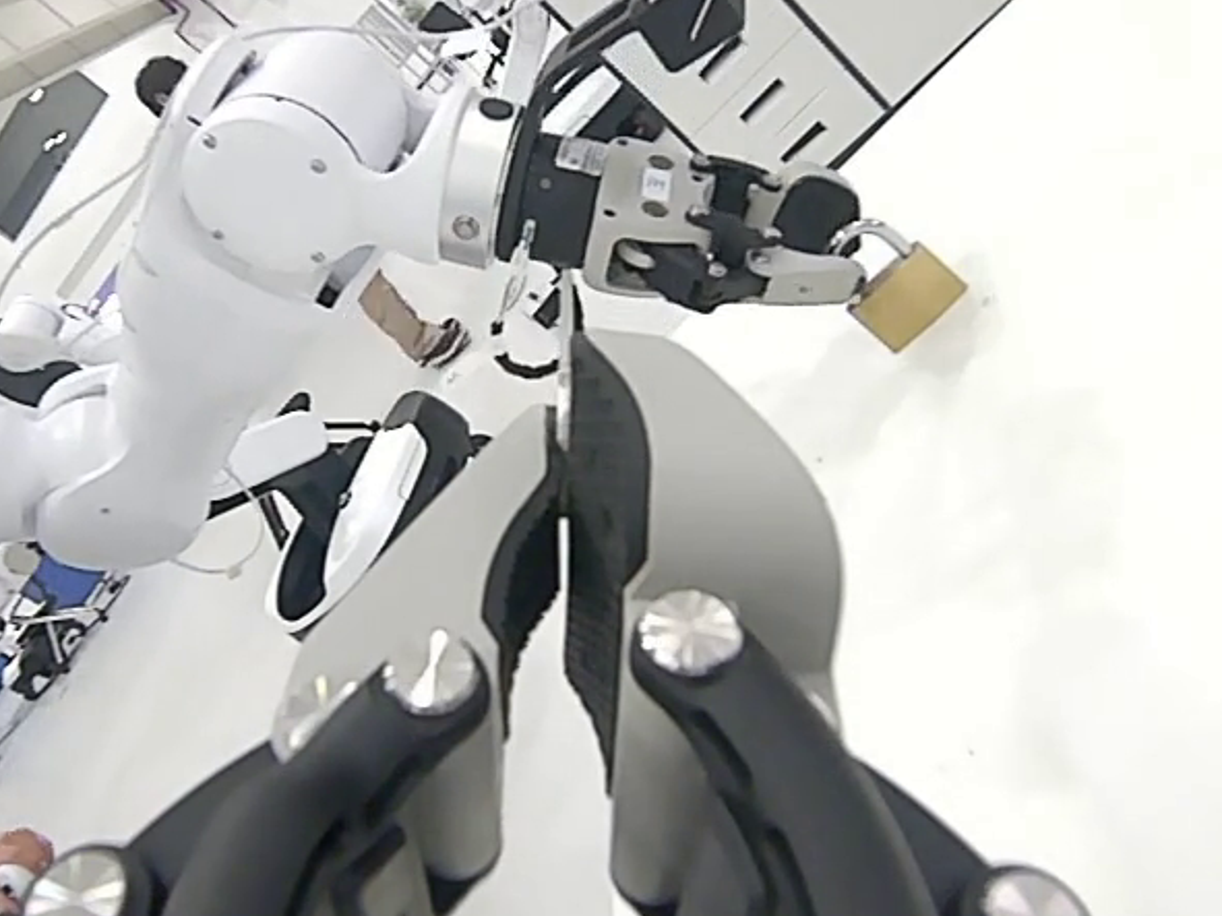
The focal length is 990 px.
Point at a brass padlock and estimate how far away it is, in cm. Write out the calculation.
Position in the image: (896, 302)
Edge pixels: (854, 316), (924, 246)
Apparent size = √((924 - 854)² + (316 - 246)²) = 99 px
Real size ≈ 4.4 cm
Depth = focal length · real size / apparent size = 990 · 4.4 / 99 = 44.0 cm
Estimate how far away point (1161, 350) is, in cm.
33.2
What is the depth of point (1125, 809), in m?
0.252
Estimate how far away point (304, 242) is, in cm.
47.5
